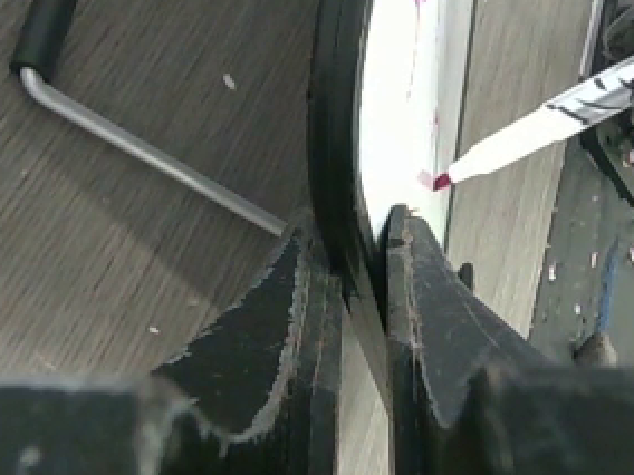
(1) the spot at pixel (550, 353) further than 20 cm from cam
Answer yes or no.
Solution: yes
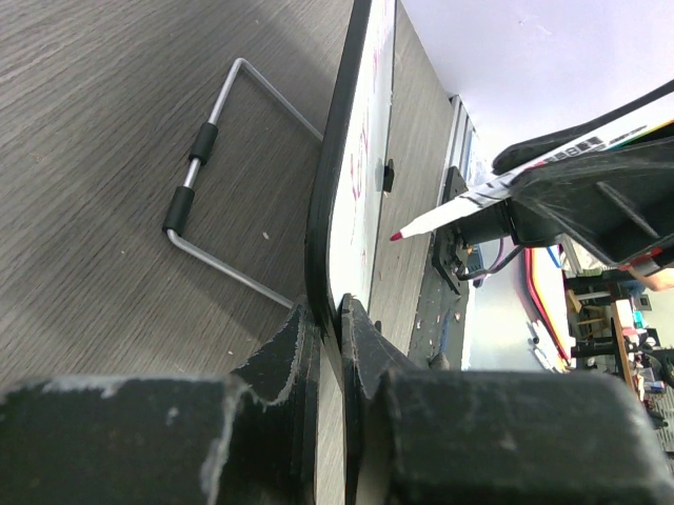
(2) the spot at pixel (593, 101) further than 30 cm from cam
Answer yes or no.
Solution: yes
